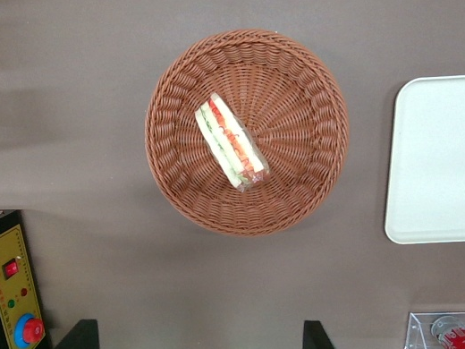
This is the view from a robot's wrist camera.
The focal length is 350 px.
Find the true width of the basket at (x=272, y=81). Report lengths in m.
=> 0.287
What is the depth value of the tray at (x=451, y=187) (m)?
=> 0.563
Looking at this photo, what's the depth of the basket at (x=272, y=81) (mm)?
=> 510
